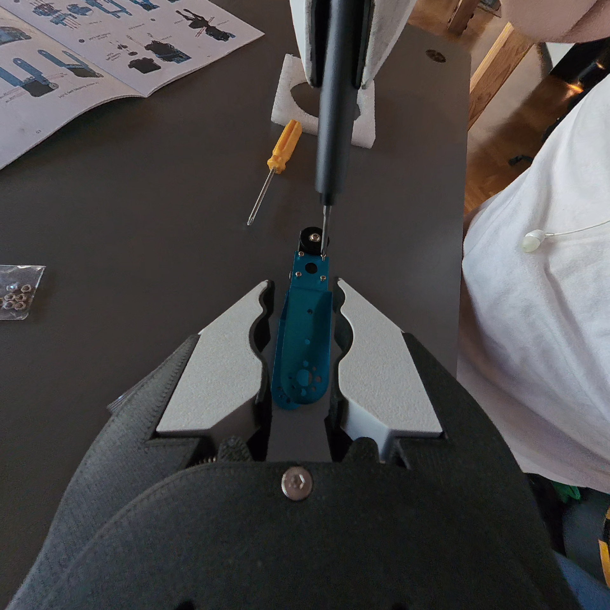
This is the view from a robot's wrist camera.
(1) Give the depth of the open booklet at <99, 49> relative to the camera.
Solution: Approximately 26.7 cm
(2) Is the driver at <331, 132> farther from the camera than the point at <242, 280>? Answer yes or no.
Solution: No
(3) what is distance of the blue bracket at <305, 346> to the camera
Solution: Approximately 13.6 cm
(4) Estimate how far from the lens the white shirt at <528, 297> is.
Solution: Approximately 20.9 cm
